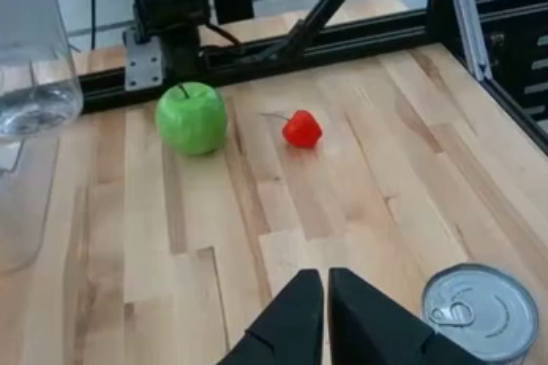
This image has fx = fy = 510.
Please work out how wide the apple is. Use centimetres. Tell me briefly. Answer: Close to 7.6 cm.
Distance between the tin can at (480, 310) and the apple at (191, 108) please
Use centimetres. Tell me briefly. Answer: Just about 34.9 cm.
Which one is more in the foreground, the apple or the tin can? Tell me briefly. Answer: The tin can, by the look of it.
